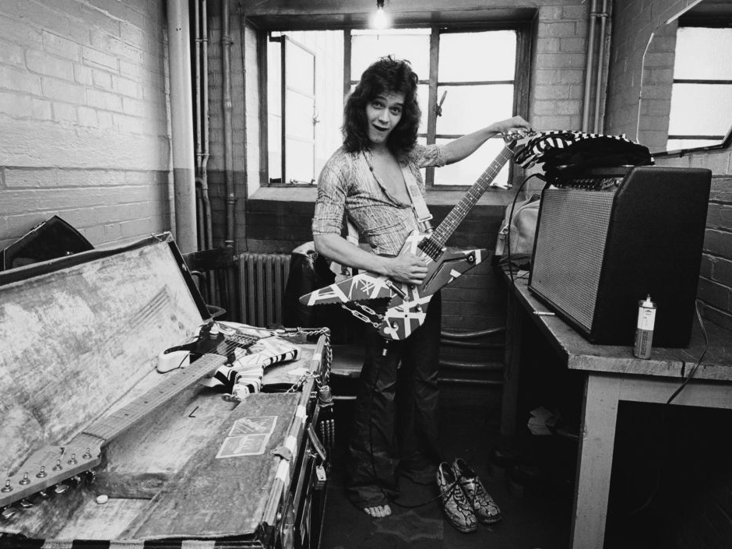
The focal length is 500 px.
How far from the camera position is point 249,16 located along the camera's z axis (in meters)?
3.36

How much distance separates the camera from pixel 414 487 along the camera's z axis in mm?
2441

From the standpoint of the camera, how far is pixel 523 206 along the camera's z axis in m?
2.80

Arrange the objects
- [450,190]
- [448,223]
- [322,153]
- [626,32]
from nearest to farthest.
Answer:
[448,223]
[626,32]
[450,190]
[322,153]

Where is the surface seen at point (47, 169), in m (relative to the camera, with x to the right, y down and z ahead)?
(-1.34, -0.44, 2.11)

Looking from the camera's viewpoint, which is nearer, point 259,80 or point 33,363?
point 33,363

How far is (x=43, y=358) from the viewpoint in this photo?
133cm

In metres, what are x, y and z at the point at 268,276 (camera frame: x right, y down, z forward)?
(-0.67, 0.02, 3.43)

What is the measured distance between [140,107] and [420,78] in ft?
6.09

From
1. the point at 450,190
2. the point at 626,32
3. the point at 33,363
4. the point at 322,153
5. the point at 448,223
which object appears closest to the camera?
the point at 33,363

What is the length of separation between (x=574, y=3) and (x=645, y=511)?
2830 millimetres

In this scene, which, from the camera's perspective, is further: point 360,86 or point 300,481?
point 360,86

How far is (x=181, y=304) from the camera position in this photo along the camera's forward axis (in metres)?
2.06

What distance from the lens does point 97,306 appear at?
5.30 ft

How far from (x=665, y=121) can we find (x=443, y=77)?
66.4 inches

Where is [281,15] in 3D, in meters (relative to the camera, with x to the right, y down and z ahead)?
(-0.56, -1.73, 3.32)

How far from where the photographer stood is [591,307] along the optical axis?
1.54 metres

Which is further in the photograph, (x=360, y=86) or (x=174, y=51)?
(x=174, y=51)

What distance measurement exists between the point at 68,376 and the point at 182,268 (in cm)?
87

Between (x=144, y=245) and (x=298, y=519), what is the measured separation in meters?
1.25

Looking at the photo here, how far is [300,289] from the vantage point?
2772 millimetres

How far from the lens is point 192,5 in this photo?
10.7 ft

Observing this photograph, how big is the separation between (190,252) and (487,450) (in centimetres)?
212
